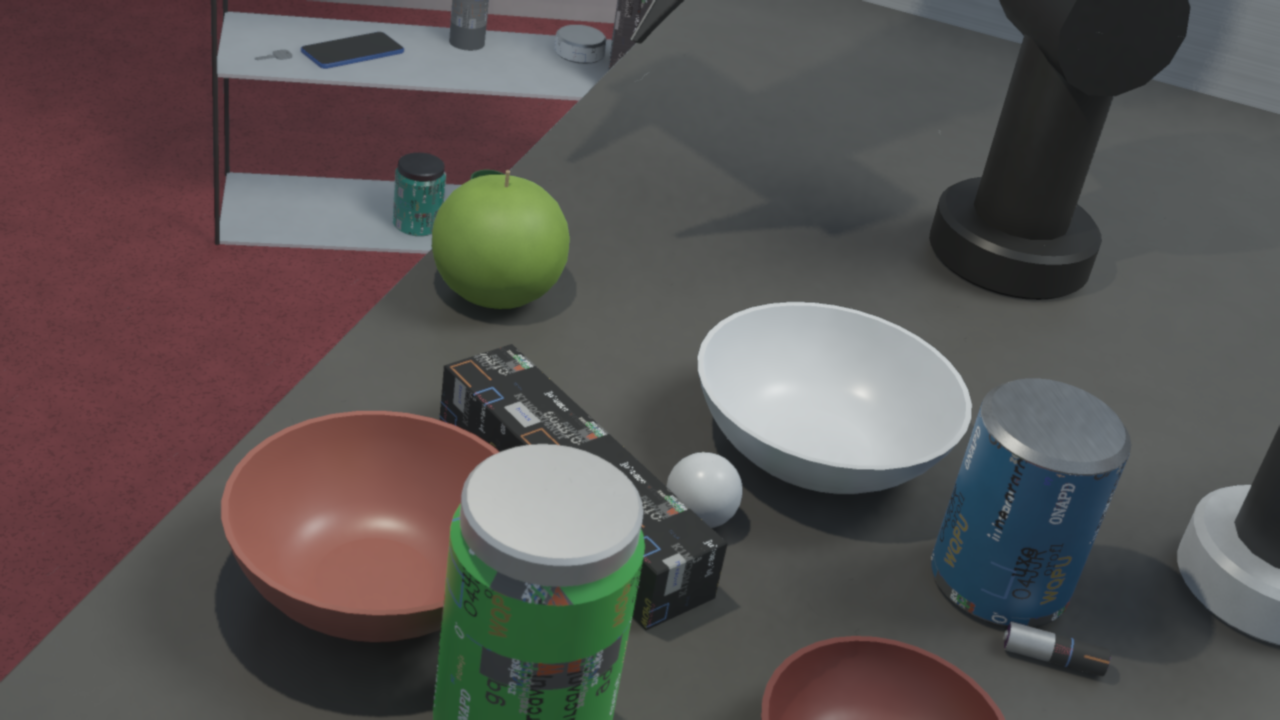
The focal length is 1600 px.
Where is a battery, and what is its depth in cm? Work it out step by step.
Position in the image: (1057, 649)
Edges: (1004, 635), (1108, 663)
Size in the image = sqrt((1108 - 1004)**2 + (663 - 635)**2) = 108 px
Actual size ~ 5.2 cm
Distance from the camera = focal length * actual size / size in the image = 1600 * 5.2 / 108 = 77.0 cm
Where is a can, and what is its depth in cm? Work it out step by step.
Position in the image: (1029, 501)
Edges: (979, 618), (1072, 386)
Size in the image = sqrt((1072 - 979)**2 + (618 - 386)**2) = 250 px
Actual size ~ 12.6 cm
Distance from the camera = focal length * actual size / size in the image = 1600 * 12.6 / 250 = 80.6 cm
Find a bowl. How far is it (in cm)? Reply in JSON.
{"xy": [831, 396], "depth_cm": 94.8}
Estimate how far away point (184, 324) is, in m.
2.454
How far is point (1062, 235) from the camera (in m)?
1.091
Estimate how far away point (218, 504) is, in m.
0.809
